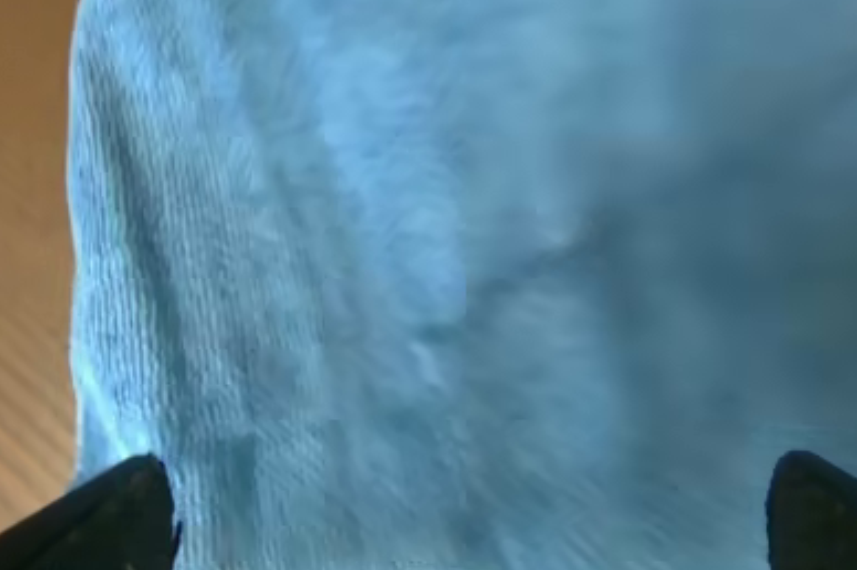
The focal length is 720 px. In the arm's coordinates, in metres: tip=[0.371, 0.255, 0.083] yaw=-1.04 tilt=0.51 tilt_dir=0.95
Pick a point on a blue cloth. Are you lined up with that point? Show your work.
Blue cloth: at (615, 184)
Where the gripper would land: (540, 399)
Error right in the image ≈ 0.019 m
Error up in the image ≈ 0.054 m
Image right, in the arm's axes = (cos(yaw), sin(yaw)) = (cos(-1.04), sin(-1.04)) = (0.506, -0.862)
Image up, in the arm's axes = (-sin(yaw), cos(yaw)) = (0.862, 0.506)
Move = error right × image right + error up × image up = 0.019 × (0.506, -0.862) + 0.054 × (0.862, 0.506) = (0.056, 0.011) m
Goal = tip + move = (0.371, 0.255) + (0.056, 0.011) = (0.427, 0.266) m
Distance to move = √(0.056² + 0.011²) = 0.057 m
Lined up (within 0.02 m)? 0.057 ≥ 0.02, so no
